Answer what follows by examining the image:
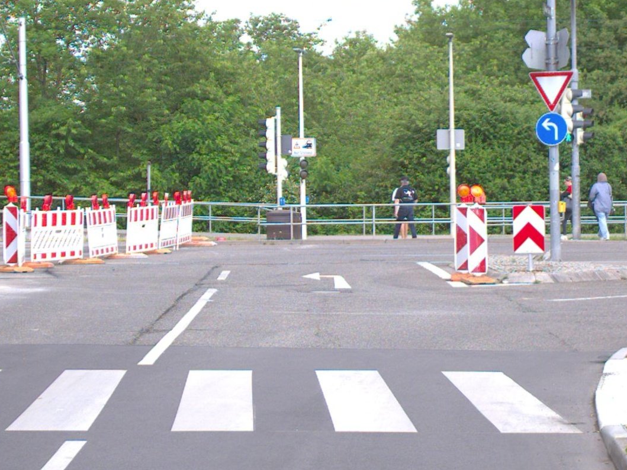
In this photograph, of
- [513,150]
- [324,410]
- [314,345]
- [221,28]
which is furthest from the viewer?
[221,28]

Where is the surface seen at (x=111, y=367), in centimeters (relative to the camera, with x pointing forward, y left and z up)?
(1677, 167, -109)

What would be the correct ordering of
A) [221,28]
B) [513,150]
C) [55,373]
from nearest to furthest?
[55,373] < [513,150] < [221,28]

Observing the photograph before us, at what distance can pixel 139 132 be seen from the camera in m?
68.2

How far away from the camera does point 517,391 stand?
15077 millimetres

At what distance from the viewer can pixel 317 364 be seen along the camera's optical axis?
1708 cm

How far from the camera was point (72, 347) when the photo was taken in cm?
1872

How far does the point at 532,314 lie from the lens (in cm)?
2440

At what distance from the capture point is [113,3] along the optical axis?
66686mm

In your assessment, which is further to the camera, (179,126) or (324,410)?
(179,126)

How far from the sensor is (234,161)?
6614 centimetres

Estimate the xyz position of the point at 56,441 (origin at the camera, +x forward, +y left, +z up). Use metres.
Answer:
(11.99, 1.52, -1.22)

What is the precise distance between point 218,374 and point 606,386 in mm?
3076

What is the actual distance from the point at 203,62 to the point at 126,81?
267 cm

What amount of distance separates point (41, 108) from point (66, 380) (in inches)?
1988

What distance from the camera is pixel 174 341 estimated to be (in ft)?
63.6

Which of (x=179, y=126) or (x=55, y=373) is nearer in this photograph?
(x=55, y=373)

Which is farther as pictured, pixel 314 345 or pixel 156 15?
pixel 156 15

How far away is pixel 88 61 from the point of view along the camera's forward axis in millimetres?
68041

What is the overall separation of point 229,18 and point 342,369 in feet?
174

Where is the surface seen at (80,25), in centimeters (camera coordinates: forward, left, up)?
(6686, 769, 687)

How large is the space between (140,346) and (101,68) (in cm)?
4761

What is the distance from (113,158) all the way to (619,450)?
58.1 meters
